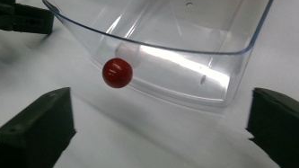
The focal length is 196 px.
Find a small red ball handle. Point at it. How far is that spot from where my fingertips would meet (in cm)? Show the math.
Where the fingertips would meet: pixel (159, 94), depth ≈ 11.2 cm
Small red ball handle: pixel (117, 73), depth ≈ 10.9 cm
Ahead = object depth − fingertip depth = 10.9 − 11.2 = -0.3 cm
Right of the fingertips ≈ -2.4 cm
Down from the fingertips ≈ -1.2 cm
Total distance = √(ahead² + right² + down²) = √((-0.3)² + (-2.4)² + (-1.2)²) = 2.7 cm
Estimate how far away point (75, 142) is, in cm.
13.3
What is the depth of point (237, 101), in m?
0.125
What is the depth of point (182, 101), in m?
0.133
